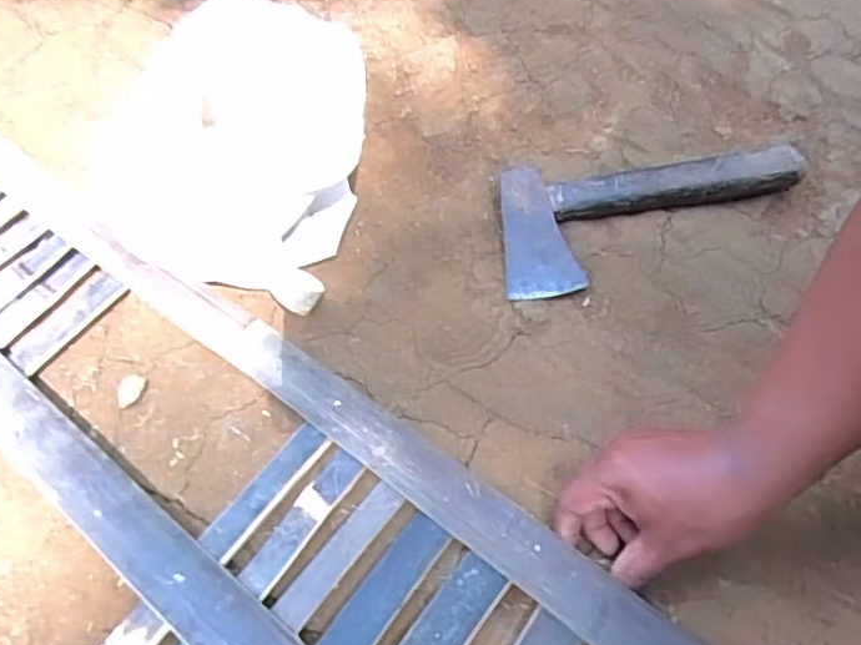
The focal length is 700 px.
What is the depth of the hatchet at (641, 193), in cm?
58.8
